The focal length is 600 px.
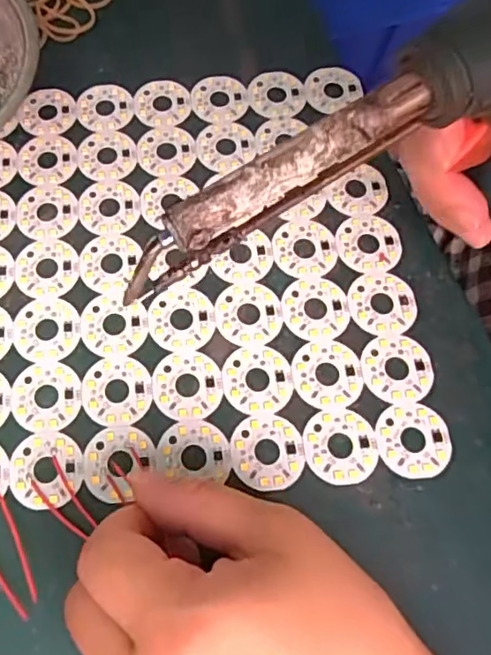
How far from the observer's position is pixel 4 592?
22.8 cm

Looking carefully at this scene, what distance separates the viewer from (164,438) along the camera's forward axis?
25.7cm

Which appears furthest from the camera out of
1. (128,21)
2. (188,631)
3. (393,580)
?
(128,21)

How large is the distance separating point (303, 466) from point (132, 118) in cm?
19.4

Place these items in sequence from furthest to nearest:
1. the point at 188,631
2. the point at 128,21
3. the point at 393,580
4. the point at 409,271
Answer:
the point at 128,21
the point at 409,271
the point at 393,580
the point at 188,631

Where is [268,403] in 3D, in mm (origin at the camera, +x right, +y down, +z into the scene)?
(8, 32, 267)

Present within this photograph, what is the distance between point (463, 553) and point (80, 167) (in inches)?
9.63

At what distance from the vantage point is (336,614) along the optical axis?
0.18m

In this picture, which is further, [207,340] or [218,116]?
[218,116]

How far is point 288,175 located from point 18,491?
0.17 m

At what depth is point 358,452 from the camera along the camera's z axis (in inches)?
10.41

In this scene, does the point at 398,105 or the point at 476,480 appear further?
the point at 476,480

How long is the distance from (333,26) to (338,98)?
2.484 ft

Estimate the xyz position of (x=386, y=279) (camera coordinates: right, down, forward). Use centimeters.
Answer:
(6.4, -2.4, 29.2)

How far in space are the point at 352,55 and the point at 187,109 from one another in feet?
2.56

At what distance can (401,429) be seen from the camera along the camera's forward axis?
10.63 inches

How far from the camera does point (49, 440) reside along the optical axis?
251mm

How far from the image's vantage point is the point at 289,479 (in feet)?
0.84

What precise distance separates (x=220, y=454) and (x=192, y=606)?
0.09 m

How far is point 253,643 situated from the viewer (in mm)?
171

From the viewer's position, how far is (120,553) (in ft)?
0.61

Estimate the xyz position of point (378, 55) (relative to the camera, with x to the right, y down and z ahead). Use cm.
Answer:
(21.2, -45.0, 99.0)

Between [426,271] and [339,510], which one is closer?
[339,510]
